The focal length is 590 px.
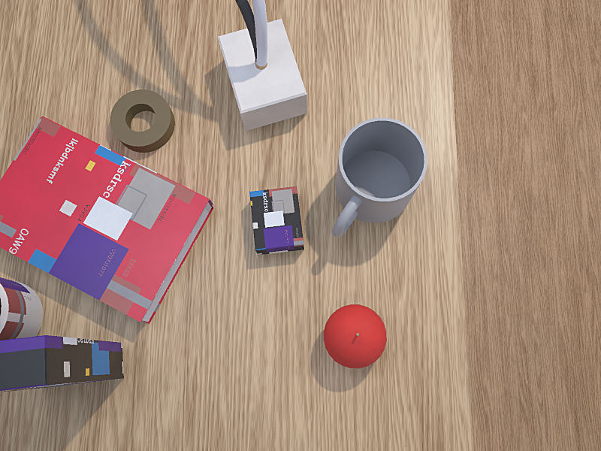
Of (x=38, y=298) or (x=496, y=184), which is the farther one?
(x=496, y=184)

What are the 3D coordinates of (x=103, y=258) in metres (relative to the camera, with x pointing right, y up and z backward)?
(-0.193, -0.032, -0.578)

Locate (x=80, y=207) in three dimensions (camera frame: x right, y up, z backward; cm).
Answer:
(-22.1, 1.8, -59.0)

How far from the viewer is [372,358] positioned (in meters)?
0.540

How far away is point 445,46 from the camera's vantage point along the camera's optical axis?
656 millimetres

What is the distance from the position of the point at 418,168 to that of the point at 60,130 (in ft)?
1.204

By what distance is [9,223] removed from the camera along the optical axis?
1.927 ft

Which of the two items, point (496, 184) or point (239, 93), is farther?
point (496, 184)

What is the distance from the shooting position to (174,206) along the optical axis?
588 millimetres

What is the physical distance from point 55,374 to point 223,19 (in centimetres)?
42.8

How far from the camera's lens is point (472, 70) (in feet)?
5.420

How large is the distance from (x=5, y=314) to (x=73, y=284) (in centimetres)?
6.9

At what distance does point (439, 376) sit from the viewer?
1.890 ft

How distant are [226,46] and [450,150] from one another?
0.259m

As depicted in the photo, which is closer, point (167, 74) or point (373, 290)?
point (373, 290)

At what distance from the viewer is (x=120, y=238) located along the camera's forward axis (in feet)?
1.908

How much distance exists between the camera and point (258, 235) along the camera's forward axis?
22.93 inches

